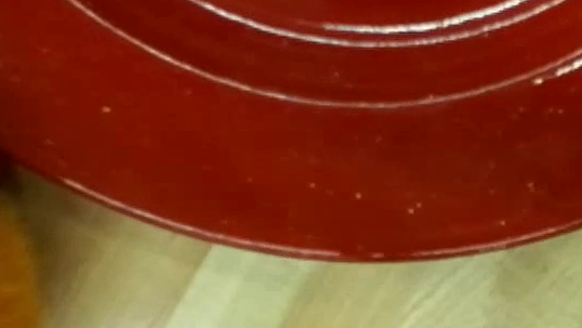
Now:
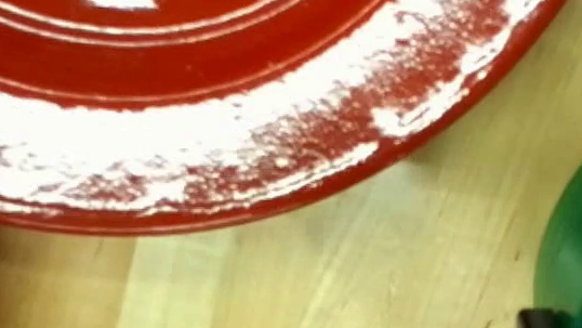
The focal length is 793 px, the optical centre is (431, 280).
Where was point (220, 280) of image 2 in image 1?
[298, 292]
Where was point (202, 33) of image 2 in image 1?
[361, 36]
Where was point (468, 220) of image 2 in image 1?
[581, 298]
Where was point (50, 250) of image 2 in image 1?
[125, 218]
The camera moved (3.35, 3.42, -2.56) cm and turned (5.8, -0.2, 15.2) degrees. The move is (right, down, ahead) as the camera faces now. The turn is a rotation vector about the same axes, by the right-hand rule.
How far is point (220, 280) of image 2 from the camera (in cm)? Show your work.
Match in image 1: (298, 292)
Lens distortion: small
Without the rotation = (298, 292) rotated by (-5.8, 0.2, -15.2) degrees = (318, 406)
Parallax in y = 406 - 280 = 126 px
Pixels from centre = 406 - 280 = 126 px
Depth = (focal length · move down - pixels from centre · move ahead) / parallax = (793 · 3.42 - 126 · (-2.56)) / 126 = (2712.06 - (-322.56)) / 126 = 3034.62 / 126 = 24.1 cm
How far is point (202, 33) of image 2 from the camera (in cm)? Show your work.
Match in image 1: (361, 36)
Lens distortion: small
Without the rotation = (361, 36) rotated by (-5.8, 0.2, -15.2) degrees = (316, 146)
Parallax in x = 316 - 202 = 114 px
Pixels from centre = 316 - 431 = -115 px
Depth = (focal length · move right - pixels from centre · move ahead) / parallax = (793 · 3.35 - (-115) · (-2.56)) / 114 = (2656.55 - 294.4) / 114 = 2362.15 / 114 = 20.7 cm
